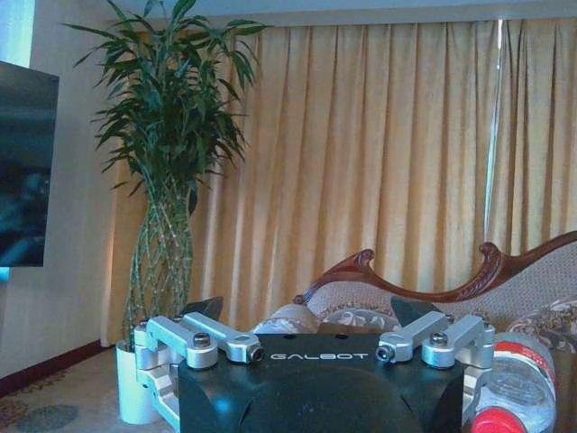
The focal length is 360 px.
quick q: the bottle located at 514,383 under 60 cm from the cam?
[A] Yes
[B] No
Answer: A
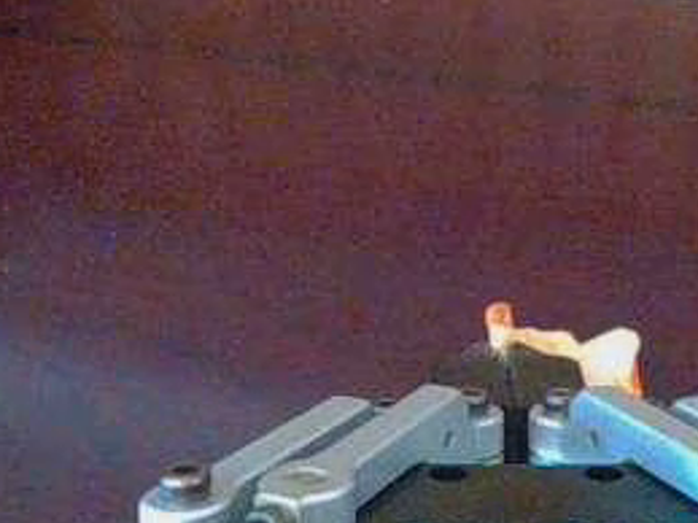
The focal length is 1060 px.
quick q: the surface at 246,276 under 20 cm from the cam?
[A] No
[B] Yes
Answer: A
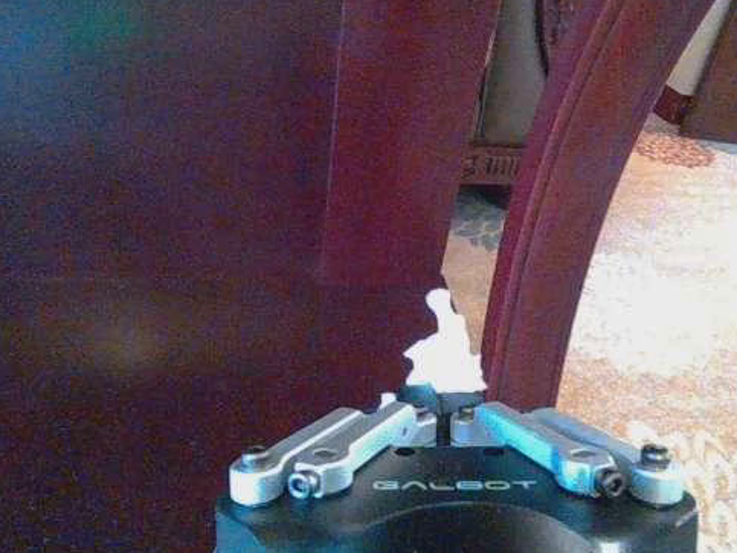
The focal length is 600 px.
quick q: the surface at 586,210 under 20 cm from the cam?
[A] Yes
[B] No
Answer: B
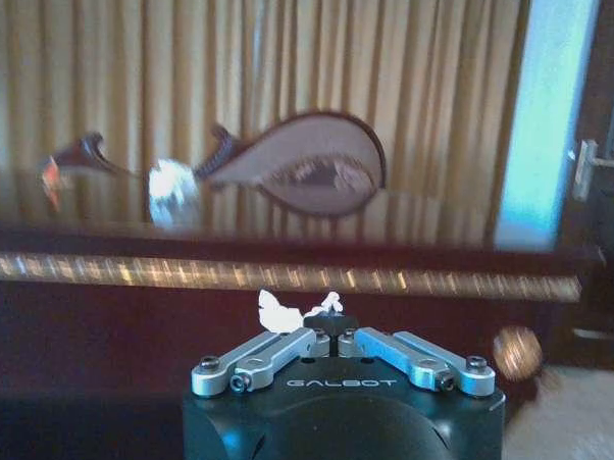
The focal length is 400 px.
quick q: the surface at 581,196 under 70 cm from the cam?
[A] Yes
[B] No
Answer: B
